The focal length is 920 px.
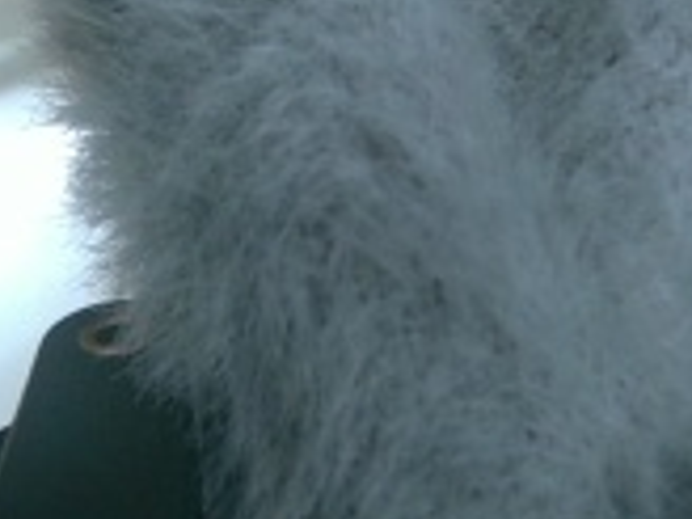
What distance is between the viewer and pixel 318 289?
6.5cm

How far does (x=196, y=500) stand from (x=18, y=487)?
0.01m

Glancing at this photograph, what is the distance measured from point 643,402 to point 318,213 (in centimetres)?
2.8

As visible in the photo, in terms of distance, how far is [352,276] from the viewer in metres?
0.06

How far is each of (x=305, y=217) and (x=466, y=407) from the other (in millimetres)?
17

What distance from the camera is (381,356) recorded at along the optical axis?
0.06 metres

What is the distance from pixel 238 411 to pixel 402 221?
1.8 centimetres

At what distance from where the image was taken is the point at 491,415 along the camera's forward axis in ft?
0.21

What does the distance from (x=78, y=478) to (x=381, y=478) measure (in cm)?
2.1

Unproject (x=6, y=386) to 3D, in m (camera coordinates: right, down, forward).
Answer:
(-0.082, 0.030, 0.225)

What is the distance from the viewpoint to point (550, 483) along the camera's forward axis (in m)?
0.06

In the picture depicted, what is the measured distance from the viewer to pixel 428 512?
0.205ft

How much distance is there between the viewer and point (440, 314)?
6.4cm

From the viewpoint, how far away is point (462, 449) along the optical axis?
0.207ft

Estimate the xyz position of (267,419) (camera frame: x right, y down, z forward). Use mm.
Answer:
(-5, 11, 65)

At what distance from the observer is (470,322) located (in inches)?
2.53

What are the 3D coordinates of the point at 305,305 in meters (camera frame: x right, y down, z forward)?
(-0.003, 0.003, 0.065)
